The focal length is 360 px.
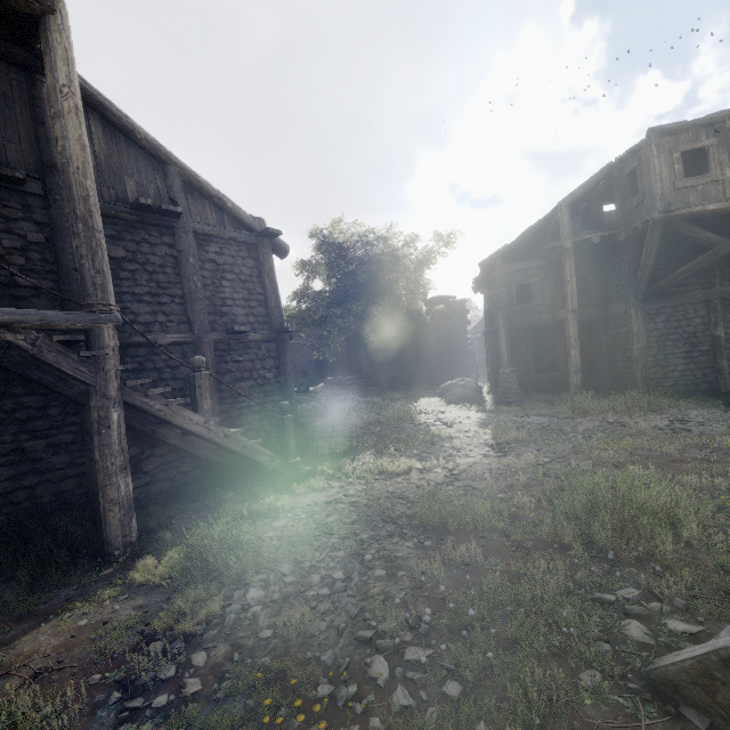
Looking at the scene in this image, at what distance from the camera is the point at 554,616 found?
3.43 metres

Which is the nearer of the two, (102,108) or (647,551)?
(647,551)

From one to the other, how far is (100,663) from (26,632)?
4.35 ft

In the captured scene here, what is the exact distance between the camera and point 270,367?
10.7 meters

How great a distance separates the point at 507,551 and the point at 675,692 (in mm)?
2155

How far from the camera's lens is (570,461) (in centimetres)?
799

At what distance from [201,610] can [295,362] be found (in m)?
39.2

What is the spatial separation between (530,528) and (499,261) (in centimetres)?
1556

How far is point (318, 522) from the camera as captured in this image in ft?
20.0

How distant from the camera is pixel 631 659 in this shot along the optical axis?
284 centimetres

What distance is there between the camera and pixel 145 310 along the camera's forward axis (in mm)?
8328

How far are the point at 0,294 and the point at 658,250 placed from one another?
19.9 meters

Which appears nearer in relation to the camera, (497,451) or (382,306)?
(497,451)

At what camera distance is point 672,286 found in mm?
14148

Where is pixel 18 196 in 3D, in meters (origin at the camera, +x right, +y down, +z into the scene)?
(-6.52, -3.17, 6.88)

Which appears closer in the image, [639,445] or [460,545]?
[460,545]

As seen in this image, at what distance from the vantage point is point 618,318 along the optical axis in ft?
51.5

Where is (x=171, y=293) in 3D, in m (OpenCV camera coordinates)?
(-4.67, -1.72, 8.81)

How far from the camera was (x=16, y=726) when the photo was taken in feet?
9.47

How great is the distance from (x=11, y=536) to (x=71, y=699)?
4.20m

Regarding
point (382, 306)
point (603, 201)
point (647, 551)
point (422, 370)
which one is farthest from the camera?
point (422, 370)

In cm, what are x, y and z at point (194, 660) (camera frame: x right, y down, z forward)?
(-158, 274, 338)

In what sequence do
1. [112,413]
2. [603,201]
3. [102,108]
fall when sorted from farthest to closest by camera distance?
[603,201]
[102,108]
[112,413]
